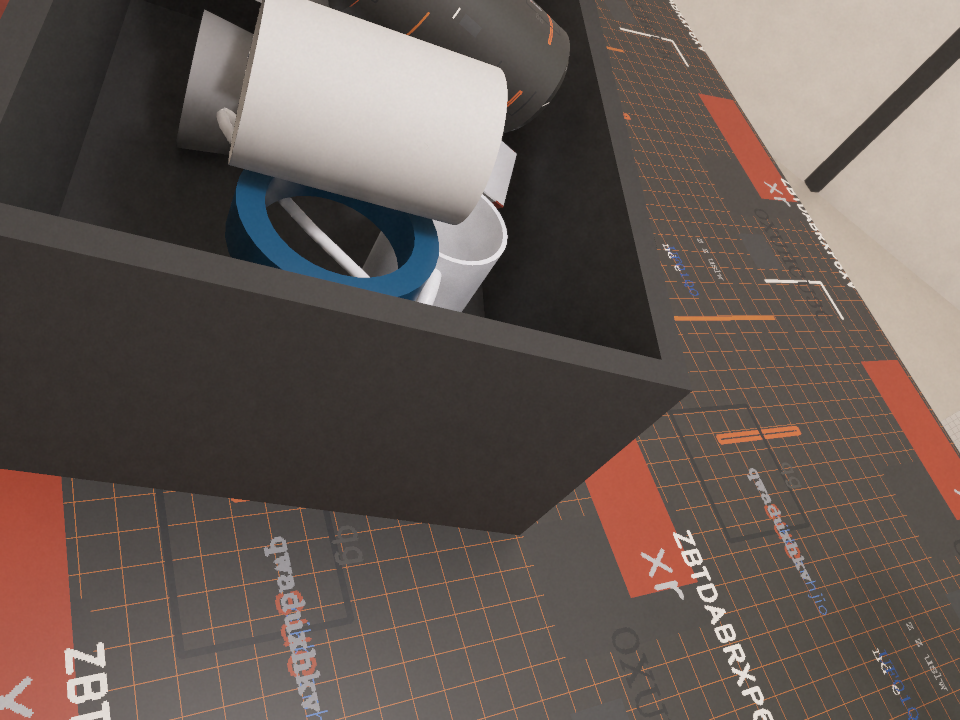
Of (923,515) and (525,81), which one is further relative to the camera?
(923,515)

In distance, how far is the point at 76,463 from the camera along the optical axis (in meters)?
0.381

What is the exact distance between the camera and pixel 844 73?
2121 mm

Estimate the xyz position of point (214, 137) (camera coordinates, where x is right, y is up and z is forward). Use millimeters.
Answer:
(-165, 138, 501)

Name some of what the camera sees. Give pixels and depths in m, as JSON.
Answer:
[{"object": "mug", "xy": [367, 112], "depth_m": 0.346}]

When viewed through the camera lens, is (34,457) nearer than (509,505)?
Yes

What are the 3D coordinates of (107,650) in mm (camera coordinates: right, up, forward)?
(-166, -129, 359)

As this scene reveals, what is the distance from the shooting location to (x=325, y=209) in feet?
1.839

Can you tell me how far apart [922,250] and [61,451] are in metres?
2.400

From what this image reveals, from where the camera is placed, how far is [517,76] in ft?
1.448

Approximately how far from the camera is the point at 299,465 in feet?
1.300

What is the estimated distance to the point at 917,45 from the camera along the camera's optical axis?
2004mm

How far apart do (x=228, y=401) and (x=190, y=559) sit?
101 millimetres

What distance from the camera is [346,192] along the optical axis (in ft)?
1.241

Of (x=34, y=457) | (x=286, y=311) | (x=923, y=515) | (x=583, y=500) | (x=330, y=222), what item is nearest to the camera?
(x=286, y=311)

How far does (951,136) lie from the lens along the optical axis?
207.4 cm

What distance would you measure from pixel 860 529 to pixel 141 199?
56.5 centimetres

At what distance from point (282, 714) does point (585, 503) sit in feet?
0.746
